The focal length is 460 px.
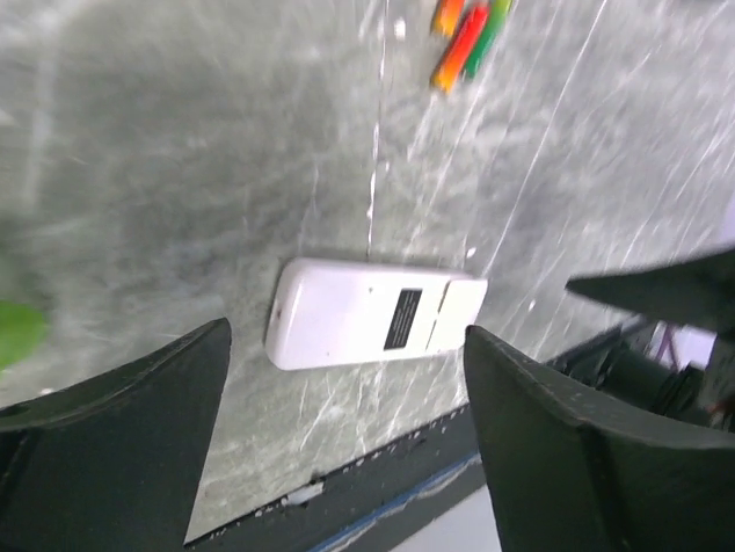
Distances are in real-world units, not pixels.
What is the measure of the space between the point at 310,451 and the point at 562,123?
0.881 feet

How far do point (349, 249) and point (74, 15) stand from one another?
0.464 ft

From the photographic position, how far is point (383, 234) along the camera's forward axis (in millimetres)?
243

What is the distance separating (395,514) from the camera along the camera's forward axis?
35.0 centimetres

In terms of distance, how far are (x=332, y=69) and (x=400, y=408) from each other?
219 mm

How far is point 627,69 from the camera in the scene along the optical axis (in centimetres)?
32.9

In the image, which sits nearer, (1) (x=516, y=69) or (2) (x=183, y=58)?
(2) (x=183, y=58)

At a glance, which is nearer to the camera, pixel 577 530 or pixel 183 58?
pixel 577 530

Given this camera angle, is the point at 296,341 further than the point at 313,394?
No

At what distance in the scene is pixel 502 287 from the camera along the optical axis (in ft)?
1.094

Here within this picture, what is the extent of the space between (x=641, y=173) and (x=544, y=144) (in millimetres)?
164

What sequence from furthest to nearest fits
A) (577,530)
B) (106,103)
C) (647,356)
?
(647,356)
(106,103)
(577,530)

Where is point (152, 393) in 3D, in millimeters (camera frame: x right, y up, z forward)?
(-45, -25, 94)

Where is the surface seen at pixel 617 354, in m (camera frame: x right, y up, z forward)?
(0.274, -0.086, 0.495)

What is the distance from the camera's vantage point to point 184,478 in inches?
4.42

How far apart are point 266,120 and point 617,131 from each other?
0.294m

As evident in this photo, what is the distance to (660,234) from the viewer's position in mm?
485

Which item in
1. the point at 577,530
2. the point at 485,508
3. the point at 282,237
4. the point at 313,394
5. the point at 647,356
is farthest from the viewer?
the point at 647,356

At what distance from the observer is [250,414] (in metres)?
0.234

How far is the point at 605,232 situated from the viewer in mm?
404

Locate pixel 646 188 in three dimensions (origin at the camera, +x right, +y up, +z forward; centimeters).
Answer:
(26.1, 8.2, 42.3)

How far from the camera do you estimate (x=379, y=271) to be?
8.97 inches

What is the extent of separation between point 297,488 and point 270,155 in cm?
20.2
